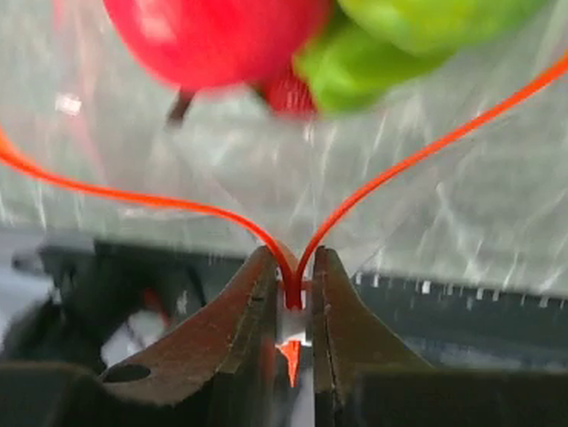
From the camera, how far is point (48, 331) (meters)? Leave out the unit. -> 0.507
Is point (375, 221) further back in the scene than point (534, 37)? (yes/no) -> yes
Of point (539, 271) and point (74, 149), which lies nearer to the camera? -> point (539, 271)
Depth-wise, which is further back, point (19, 205) or point (416, 272)? -> point (19, 205)
Now find how far point (534, 37) is from point (416, 272). Measure in meters. Leave out the unit. -> 0.189
